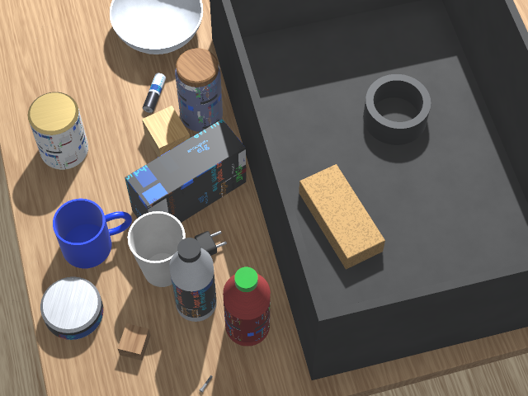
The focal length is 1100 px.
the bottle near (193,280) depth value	5 feet
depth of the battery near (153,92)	6 feet
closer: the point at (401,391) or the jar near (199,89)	the jar near (199,89)
